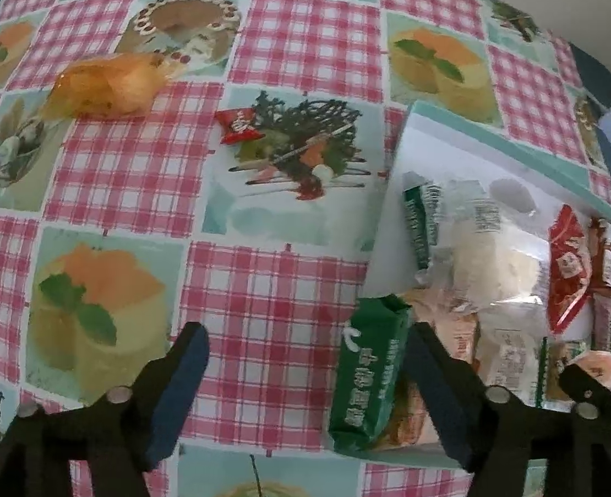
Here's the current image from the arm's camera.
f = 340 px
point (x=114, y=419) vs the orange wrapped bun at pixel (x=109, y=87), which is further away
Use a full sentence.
Seen from the camera, of point (x=114, y=419) and the orange wrapped bun at pixel (x=109, y=87) the further one is the orange wrapped bun at pixel (x=109, y=87).
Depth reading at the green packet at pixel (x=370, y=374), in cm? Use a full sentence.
The distance from the camera to the green packet at pixel (x=370, y=374) is 13.7 cm.
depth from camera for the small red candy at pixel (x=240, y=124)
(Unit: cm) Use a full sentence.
From where the picture was taken, the small red candy at pixel (x=240, y=124) is about 20.2 cm away.
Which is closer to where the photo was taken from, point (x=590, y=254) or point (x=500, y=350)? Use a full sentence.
Of point (x=590, y=254) and point (x=500, y=350), nearest the camera position is point (x=500, y=350).
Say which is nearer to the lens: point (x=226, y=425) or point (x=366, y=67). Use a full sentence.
Of point (x=366, y=67) and point (x=226, y=425), the one nearer the lens is point (x=226, y=425).
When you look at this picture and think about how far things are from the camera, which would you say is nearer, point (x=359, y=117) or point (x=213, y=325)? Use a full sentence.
In the comparison between point (x=359, y=117) and point (x=213, y=325), the closer to the camera is point (x=213, y=325).
